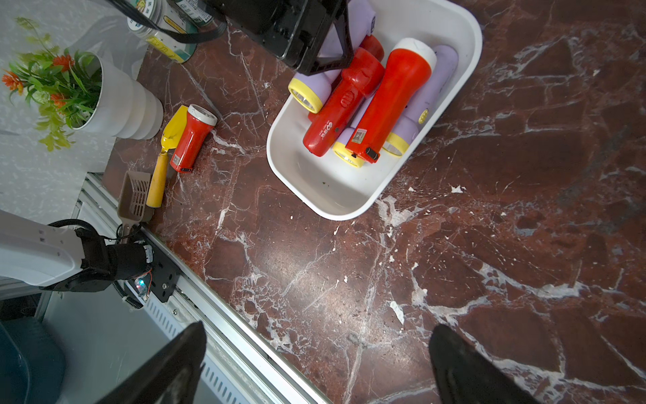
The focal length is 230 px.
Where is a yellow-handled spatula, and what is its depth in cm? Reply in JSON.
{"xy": [173, 129], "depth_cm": 44.0}
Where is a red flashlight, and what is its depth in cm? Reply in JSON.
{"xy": [411, 59], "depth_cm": 22.6}
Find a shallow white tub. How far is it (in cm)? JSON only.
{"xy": [339, 190], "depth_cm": 32.8}
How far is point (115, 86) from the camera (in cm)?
39.6
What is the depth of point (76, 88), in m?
0.36
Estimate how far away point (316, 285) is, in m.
0.33
